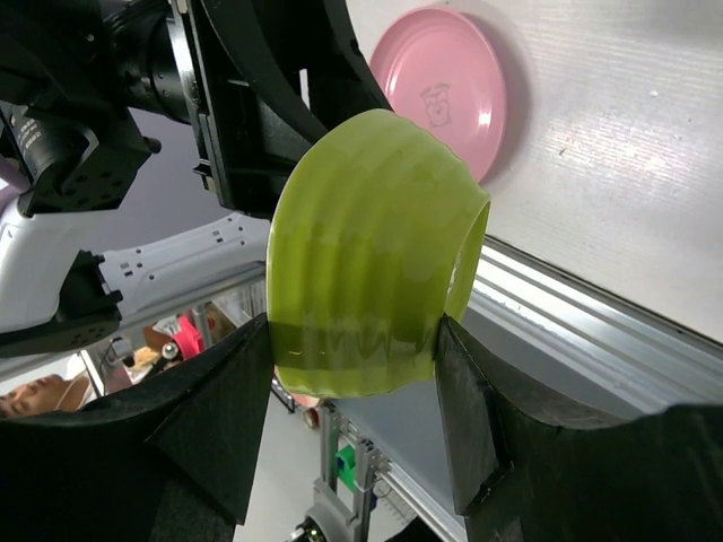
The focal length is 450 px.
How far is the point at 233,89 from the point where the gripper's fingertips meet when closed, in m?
0.116

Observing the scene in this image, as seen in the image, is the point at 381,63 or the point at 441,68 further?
the point at 381,63

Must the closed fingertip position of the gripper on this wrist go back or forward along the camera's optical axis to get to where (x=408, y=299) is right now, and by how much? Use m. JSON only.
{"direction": "back", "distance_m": 0.020}

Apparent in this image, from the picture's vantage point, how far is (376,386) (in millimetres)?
142

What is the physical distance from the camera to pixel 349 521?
39.64 inches

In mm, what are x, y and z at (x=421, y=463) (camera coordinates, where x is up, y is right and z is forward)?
(-336, 89, 763)

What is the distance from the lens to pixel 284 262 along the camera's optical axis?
125 mm

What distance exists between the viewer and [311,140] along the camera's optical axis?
0.186 meters

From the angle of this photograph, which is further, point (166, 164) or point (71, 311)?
point (166, 164)

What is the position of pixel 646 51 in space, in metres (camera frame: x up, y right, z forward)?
(0.166, 0.211, 0.335)

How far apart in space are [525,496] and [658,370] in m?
0.426

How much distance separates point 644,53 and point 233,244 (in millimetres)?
450

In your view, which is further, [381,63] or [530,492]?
[381,63]

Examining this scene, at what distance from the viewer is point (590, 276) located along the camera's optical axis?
42.8 cm

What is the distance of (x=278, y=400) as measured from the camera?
10.004ft

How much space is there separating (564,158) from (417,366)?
34.2 centimetres

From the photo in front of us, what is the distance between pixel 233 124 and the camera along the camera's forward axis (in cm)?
19.6

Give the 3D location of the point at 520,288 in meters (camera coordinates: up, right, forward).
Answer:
(-0.022, 0.166, 0.491)

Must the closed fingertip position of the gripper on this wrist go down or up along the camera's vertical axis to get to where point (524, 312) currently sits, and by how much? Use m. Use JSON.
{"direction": "down", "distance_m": 0.030}

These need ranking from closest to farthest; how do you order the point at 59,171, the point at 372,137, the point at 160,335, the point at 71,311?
the point at 372,137 < the point at 59,171 < the point at 71,311 < the point at 160,335

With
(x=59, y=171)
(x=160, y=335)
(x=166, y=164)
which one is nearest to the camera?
(x=59, y=171)

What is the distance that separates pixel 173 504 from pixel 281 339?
0.064 meters

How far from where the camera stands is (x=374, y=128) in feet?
0.476

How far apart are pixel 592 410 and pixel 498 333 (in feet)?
1.569

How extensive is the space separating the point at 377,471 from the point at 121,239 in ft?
2.178

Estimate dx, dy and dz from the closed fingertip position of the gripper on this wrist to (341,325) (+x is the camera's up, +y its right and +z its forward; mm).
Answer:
(2, -3, -20)

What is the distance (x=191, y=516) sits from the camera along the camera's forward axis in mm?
80
